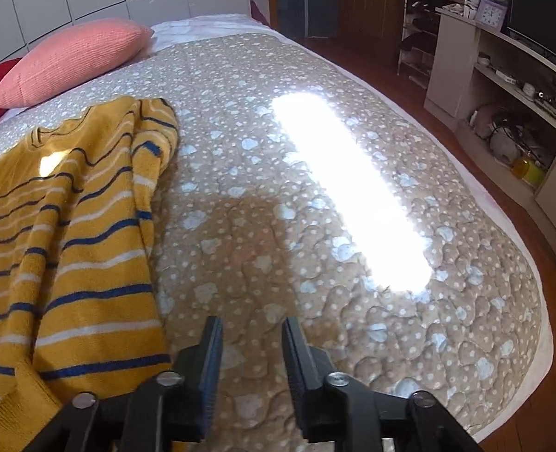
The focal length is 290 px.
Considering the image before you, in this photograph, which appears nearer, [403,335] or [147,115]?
[403,335]

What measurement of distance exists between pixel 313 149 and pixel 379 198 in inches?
2.91

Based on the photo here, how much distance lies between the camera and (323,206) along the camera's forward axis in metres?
0.198

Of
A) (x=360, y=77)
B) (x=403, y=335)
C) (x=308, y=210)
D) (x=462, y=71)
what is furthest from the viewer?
(x=360, y=77)

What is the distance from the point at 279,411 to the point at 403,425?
7.2 cm

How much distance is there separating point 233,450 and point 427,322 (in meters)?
0.126

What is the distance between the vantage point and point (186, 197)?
20.6 cm

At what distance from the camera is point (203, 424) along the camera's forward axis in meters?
0.061

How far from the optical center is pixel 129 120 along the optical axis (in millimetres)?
208

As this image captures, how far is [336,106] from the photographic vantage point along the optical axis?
0.302 meters

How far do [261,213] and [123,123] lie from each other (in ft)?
0.476

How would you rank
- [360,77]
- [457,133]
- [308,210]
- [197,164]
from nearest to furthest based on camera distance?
[308,210] → [197,164] → [457,133] → [360,77]

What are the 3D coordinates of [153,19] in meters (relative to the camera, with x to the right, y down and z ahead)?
(-0.816, -1.484, 1.463)

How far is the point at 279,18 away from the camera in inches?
96.40

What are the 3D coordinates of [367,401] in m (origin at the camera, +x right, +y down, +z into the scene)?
(0.026, 0.047, 0.064)

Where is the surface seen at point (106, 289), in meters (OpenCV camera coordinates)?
(-0.094, 0.034, 0.133)

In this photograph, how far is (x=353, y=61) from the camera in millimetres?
2097

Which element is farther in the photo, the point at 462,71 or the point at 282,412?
the point at 462,71

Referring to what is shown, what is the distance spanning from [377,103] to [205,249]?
277mm

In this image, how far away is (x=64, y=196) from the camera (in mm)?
187

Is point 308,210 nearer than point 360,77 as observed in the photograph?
Yes

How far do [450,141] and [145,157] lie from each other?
1538 mm

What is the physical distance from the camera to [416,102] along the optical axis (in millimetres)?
1569
